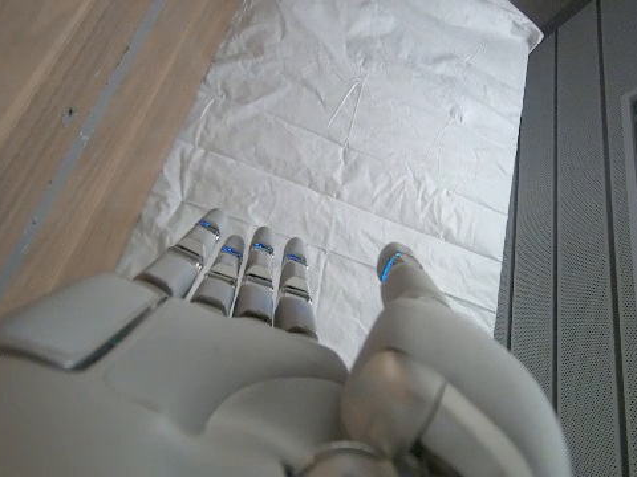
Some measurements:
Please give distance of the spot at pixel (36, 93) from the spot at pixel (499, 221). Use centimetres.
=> about 92.1 centimetres
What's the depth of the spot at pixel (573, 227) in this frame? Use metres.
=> about 1.388 metres
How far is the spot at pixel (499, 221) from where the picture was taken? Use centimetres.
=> about 81.9 centimetres
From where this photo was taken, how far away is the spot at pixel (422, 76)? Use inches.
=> about 32.1 inches
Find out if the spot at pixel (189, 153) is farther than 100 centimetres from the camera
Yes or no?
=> no
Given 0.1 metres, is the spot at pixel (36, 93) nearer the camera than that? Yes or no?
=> no
